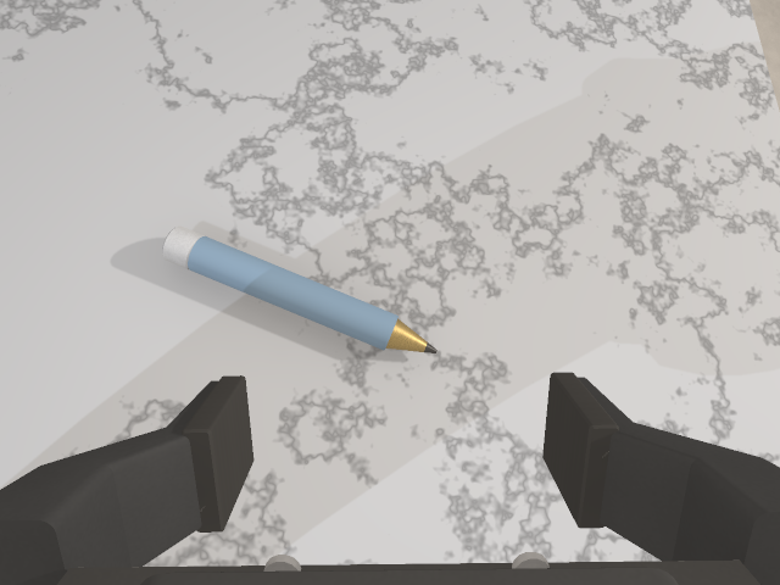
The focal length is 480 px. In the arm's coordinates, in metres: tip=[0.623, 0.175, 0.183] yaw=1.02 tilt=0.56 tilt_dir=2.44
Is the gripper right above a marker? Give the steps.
Marker: pixel (290, 291)
Spot straight below the gripper: (372, 420)
Error right in the picture ≈ -0.041 m
Error up in the picture ≈ 0.061 m
Picture right, in the arm's axes = (cos(yaw), sin(yaw)) = (cos(1.02), sin(1.02)) = (0.523, 0.852)
Picture up, in the arm's axes = (-sin(yaw), cos(yaw)) = (-0.852, 0.523)
Move = error right × picture right + error up × picture up = -0.041 × (0.523, 0.852) + 0.061 × (-0.852, 0.523) = (-0.073, -0.003) m
New position = tip + move = (0.623, 0.175) + (-0.073, -0.003) = (0.550, 0.172) m
Length of the move = √((-0.073)² + (-0.003)²) = 0.073 m
Lined up (within 0.02 m)? 0.073 ≥ 0.02, so no
